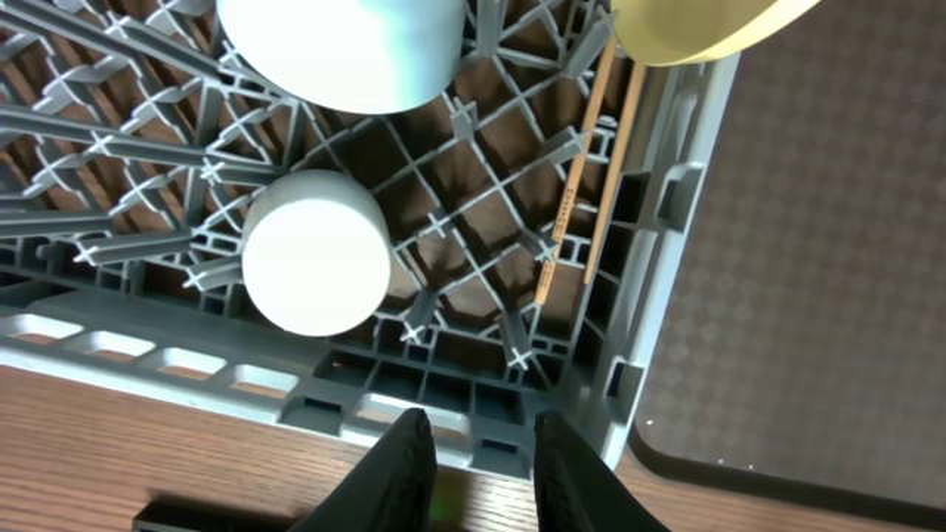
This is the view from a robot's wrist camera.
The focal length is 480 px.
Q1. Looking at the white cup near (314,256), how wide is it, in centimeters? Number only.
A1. 5.7

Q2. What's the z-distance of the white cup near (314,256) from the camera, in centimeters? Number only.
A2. 18.8

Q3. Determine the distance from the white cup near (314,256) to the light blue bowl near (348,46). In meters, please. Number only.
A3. 0.087

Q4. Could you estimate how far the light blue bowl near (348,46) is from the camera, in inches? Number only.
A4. 7.7

